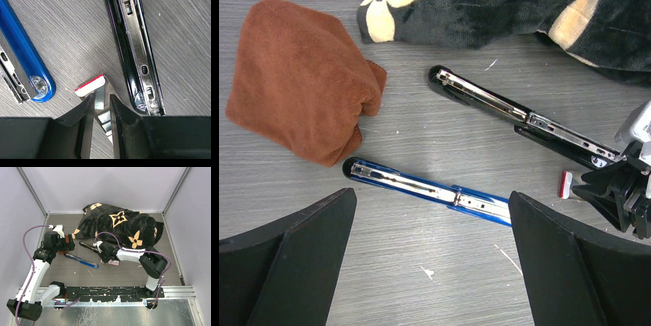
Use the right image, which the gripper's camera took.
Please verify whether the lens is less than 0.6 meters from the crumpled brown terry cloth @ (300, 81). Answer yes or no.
yes
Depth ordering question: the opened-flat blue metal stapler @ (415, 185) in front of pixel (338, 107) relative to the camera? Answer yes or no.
no
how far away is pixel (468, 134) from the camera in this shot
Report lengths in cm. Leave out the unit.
36.0
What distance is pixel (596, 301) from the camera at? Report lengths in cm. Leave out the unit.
7.1
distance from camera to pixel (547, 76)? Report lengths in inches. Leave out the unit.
14.9
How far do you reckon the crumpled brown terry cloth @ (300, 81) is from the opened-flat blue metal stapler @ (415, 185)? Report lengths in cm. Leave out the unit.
16.4
